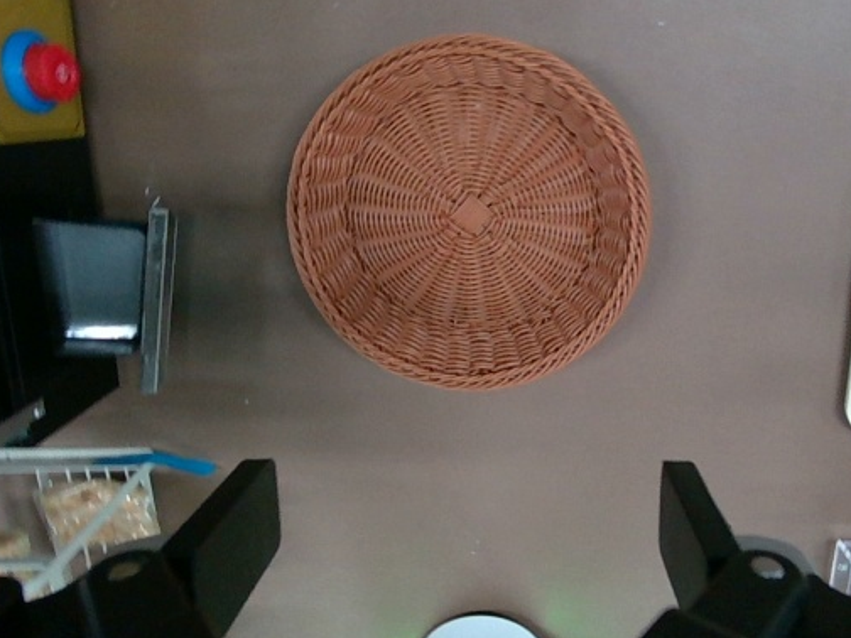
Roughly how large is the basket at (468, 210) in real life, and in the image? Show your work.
True size ≈ 29.0 cm
Opposite edges: (287, 212), (649, 212)
Size in pixels = 649 − 287 = 362 px
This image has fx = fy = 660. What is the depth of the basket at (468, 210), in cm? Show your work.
Distance = focal length × true size ÷ size in pixels = 660 × 29.0 ÷ 362 = 52.9 cm
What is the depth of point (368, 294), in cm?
57.9
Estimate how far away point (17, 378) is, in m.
0.478
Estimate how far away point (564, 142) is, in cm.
54.8
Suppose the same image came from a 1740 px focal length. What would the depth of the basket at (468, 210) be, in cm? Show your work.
Distance = focal length × true size ÷ size in pixels = 1740 × 29.0 ÷ 362 = 139.4 cm
